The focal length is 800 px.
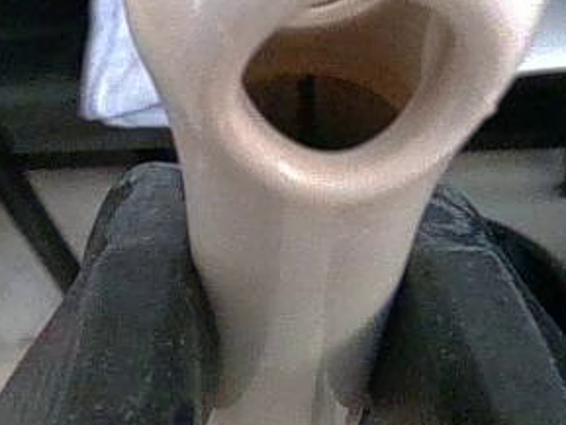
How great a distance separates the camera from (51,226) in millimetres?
996

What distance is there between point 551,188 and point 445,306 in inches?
43.62

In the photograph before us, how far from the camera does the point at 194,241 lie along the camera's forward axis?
75mm

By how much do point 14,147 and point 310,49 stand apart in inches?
32.85

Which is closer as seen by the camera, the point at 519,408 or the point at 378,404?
the point at 519,408

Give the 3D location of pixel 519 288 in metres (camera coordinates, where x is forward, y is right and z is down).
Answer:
(0.074, 0.021, 0.007)

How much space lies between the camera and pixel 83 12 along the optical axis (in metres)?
0.843

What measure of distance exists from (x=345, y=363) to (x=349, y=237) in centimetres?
2.1

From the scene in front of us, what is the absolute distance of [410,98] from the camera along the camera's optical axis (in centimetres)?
6.3

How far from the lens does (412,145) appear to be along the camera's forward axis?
0.062 m

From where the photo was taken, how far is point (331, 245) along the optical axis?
67 mm

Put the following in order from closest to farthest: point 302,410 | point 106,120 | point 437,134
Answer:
1. point 437,134
2. point 302,410
3. point 106,120

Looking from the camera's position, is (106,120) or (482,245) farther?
(106,120)

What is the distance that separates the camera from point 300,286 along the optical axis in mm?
71

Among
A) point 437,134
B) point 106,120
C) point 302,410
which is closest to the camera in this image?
point 437,134

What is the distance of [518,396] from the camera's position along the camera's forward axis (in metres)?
0.063

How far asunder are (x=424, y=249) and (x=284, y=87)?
2.1 cm

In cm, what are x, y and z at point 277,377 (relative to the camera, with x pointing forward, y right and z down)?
(8.3, -0.1, 1.7)

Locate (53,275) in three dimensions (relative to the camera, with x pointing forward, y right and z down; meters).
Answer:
(1.031, -0.300, 0.081)

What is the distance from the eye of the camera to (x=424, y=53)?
0.061 meters

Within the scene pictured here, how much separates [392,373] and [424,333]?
0.012 metres
